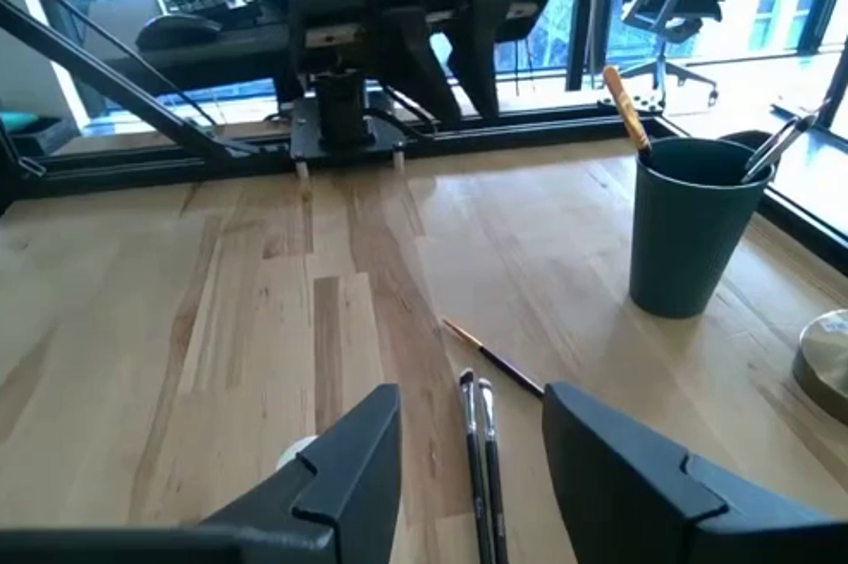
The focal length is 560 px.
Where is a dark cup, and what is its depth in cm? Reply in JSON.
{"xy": [695, 205], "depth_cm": 33.3}
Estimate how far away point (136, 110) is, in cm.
55.9
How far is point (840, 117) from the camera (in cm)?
293.7
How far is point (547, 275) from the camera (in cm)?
44.3
